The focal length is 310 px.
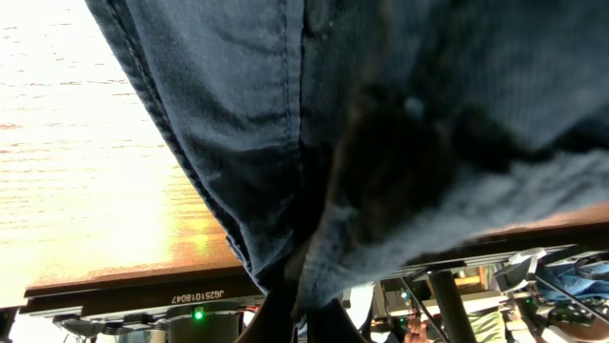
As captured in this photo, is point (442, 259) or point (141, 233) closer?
point (141, 233)

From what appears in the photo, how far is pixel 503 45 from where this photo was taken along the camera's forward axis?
0.317 ft

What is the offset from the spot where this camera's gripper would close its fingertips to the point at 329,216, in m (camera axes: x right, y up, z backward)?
(0.010, 0.017, -0.021)

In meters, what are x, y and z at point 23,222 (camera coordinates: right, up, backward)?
(-0.146, -0.026, -0.159)

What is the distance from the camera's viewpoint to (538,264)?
0.38m

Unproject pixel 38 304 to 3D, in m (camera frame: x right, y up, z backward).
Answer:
(-0.234, -0.116, -0.269)

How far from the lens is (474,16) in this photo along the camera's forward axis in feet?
0.28

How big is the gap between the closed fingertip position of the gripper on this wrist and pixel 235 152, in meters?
0.05

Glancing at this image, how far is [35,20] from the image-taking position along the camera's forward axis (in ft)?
0.24

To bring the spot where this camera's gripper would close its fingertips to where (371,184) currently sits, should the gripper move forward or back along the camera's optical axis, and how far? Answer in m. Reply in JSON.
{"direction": "forward", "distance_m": 0.029}

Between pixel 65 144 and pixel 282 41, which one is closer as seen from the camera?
pixel 282 41

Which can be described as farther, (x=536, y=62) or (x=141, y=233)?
(x=141, y=233)

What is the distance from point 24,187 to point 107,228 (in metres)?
0.05

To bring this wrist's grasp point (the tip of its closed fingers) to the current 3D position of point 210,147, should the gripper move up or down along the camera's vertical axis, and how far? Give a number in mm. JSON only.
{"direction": "up", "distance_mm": 42}

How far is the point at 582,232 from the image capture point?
336mm

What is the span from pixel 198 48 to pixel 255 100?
2.1cm

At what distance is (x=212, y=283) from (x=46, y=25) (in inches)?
9.88

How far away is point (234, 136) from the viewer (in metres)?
0.10

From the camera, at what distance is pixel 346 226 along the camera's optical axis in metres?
0.12

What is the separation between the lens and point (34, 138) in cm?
10.6

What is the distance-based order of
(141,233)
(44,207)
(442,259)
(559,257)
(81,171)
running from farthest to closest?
(559,257), (442,259), (141,233), (44,207), (81,171)

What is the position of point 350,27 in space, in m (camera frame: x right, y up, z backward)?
(0.012, 0.037, -0.079)

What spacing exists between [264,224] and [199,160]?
0.04m

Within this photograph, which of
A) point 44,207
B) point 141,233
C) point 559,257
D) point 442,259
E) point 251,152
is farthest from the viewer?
point 559,257

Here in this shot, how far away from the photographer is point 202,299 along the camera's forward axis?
0.895ft
